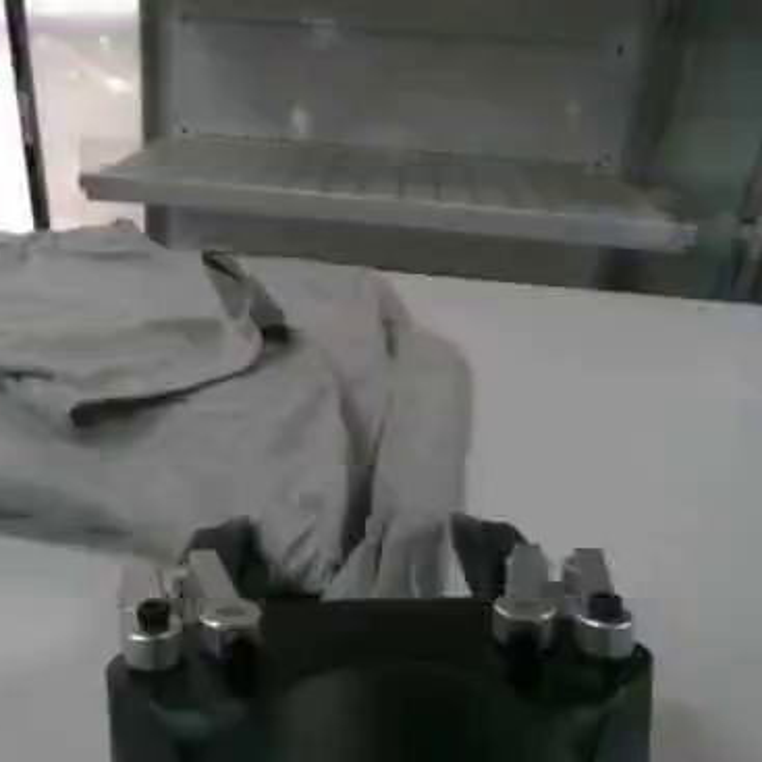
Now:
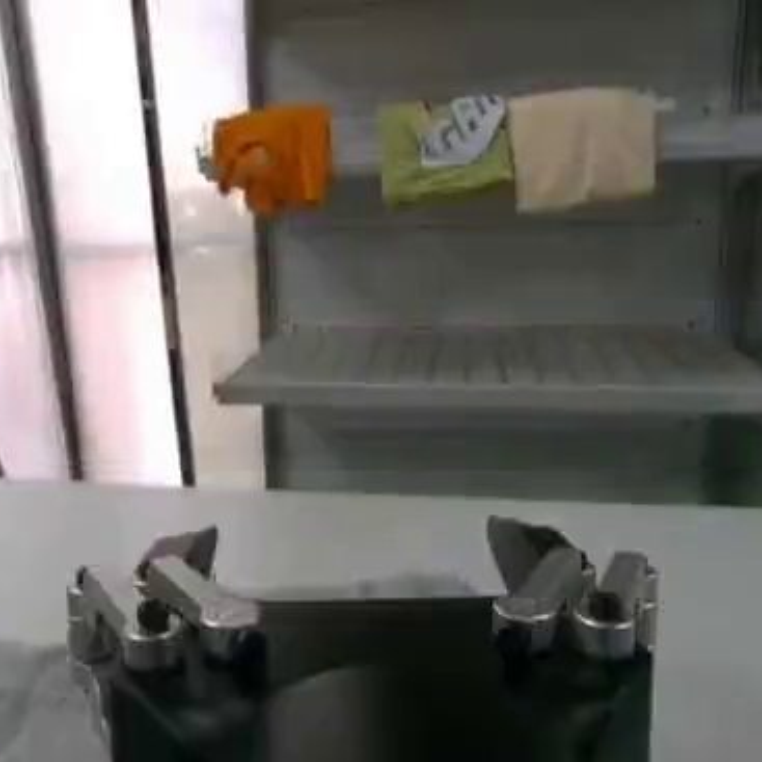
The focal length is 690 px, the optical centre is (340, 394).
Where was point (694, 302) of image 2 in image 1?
[604, 140]
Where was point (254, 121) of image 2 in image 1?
out of view
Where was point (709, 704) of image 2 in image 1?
[553, 439]
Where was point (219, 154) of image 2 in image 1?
out of view
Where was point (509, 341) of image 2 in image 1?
[413, 162]
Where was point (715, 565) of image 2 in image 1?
[582, 334]
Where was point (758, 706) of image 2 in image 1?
[603, 442]
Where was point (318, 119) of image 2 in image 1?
out of view
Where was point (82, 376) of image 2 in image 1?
out of view
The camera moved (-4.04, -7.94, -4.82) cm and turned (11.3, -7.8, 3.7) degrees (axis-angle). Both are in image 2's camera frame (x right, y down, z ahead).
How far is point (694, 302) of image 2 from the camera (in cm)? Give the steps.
Match in image 1: (604, 140)
Lens distortion: small
Without the rotation = (604, 140) rotated by (-11.3, 7.8, -3.7) degrees = (687, 256)
Parallax in y = 256 - 302 = -46 px
Pixels from centre = 256 - 394 = -138 px
Depth = (focal length * move down - pixels from centre * move ahead) / parallax = (690 * (-7.94) - (-138) * (-4.82)) / (-46) = (-5478.6 - 665.16) / (-46) = -6143.76 / (-46) = 133.6 cm
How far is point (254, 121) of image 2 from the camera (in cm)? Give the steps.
Match in image 1: out of view, so can't triangulate
Depth by eye: about 103.9 cm
